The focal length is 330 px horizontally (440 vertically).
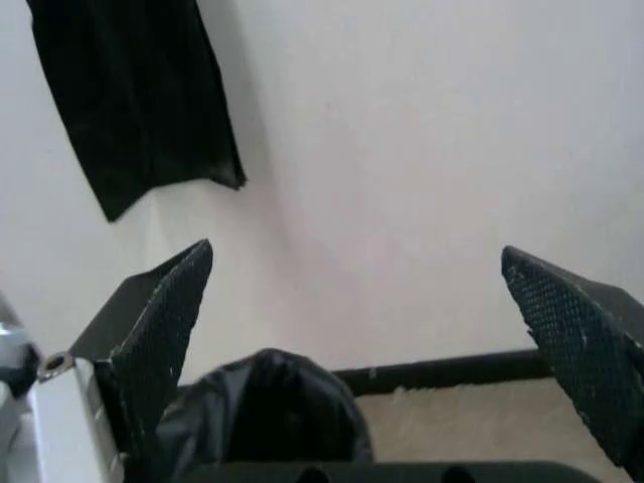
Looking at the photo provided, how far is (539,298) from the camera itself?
98 millimetres

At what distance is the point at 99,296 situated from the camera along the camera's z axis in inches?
26.41
